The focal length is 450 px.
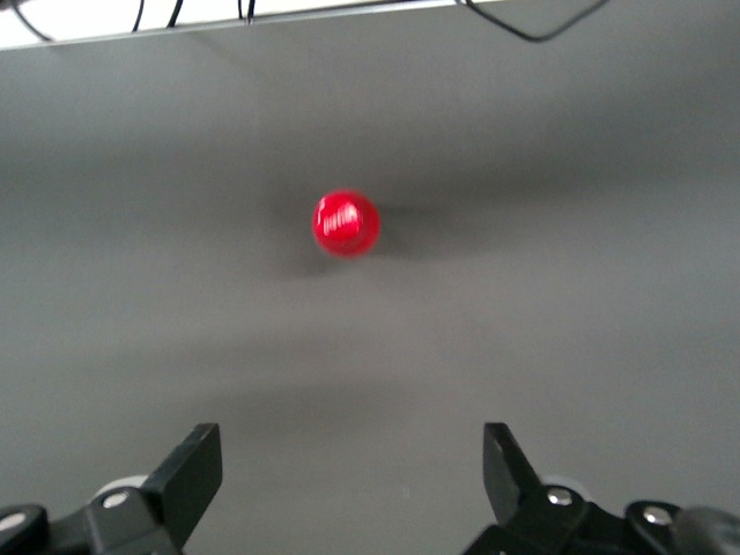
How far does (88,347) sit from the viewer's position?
0.45 m

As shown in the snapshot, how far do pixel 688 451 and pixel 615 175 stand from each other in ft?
0.99

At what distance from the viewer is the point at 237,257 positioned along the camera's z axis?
44.8cm

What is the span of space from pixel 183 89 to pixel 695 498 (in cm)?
68.0

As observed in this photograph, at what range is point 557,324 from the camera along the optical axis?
0.46 meters

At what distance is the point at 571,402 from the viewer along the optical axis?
18.23 inches

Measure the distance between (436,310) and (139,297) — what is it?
0.30 metres

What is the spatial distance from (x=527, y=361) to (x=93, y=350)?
44.6 centimetres

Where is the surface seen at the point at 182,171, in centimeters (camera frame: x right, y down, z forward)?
(-19.2, -10.6, 44.1)

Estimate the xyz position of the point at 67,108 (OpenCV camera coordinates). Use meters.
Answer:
(-0.303, -0.168, 0.434)

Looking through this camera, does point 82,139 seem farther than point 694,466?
No

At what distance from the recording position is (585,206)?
448mm

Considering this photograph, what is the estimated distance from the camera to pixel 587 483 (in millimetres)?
469

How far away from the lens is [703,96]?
17.40 inches

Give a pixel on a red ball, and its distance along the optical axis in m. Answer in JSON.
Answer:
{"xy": [347, 223], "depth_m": 0.289}

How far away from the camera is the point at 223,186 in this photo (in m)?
0.44

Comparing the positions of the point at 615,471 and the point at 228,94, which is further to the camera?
the point at 615,471
